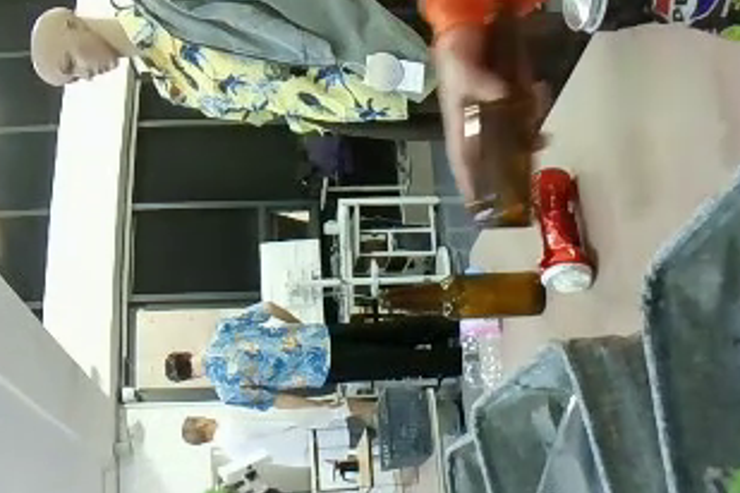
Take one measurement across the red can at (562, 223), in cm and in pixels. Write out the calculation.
True size ≈ 12.6 cm
Opposite edges: (557, 169), (569, 291)
Size in pixels = √((569 − 557)² + (291 − 169)²) = 123 px
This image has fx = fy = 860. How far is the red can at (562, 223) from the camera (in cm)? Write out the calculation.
Distance = focal length × true size ÷ size in pixels = 860 × 12.6 ÷ 123 = 88.1 cm
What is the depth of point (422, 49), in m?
1.672
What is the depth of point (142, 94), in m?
5.607
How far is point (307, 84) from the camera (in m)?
1.718
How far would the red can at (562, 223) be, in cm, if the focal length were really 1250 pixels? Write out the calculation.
Distance = focal length × true size ÷ size in pixels = 1250 × 12.6 ÷ 123 = 128.0 cm
